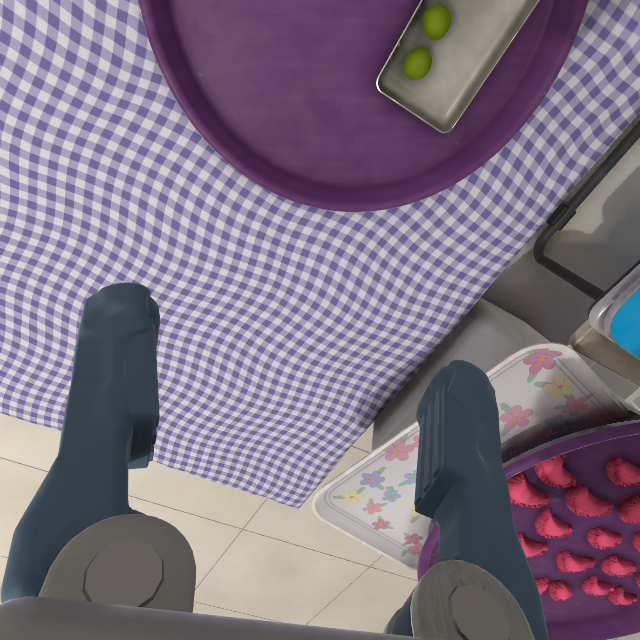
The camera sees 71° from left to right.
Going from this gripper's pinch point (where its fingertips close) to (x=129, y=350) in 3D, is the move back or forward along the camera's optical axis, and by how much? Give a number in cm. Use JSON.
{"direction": "back", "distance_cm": 3.0}

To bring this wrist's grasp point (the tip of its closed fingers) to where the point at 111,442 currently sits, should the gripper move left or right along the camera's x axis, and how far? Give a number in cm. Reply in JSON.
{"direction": "left", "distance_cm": 2.9}

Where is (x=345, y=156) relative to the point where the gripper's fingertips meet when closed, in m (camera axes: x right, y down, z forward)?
(0.038, -0.218, 0.452)

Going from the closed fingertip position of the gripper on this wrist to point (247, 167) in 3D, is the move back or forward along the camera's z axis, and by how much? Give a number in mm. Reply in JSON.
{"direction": "forward", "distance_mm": 428}

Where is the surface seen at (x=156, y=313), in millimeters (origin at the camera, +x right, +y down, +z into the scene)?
(-38, -2, 106)

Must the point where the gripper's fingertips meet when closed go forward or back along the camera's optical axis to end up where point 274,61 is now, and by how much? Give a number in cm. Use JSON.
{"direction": "forward", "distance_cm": 39.3}

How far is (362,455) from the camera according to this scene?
3.434 ft

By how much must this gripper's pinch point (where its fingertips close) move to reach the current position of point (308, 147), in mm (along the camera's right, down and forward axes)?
(-9, -227, 445)

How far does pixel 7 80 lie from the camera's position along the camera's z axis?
1.749 ft

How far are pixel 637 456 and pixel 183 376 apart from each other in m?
0.69

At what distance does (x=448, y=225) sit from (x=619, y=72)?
0.27 m

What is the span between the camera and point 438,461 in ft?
0.31

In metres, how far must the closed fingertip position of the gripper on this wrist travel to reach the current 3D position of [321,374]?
0.67

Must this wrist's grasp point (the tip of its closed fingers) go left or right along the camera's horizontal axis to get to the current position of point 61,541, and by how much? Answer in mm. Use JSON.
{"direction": "left", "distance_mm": 29}

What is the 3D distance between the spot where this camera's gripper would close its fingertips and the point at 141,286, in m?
0.04

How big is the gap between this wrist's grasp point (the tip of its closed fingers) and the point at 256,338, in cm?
63.0

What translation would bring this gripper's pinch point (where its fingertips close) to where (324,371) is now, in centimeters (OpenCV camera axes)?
(1.3, 8.0, 66.0)

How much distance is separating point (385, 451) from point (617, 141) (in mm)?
588

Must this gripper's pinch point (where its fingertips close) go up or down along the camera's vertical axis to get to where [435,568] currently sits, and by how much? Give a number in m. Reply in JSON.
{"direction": "down", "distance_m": 0.029}

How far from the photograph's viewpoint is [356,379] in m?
0.80
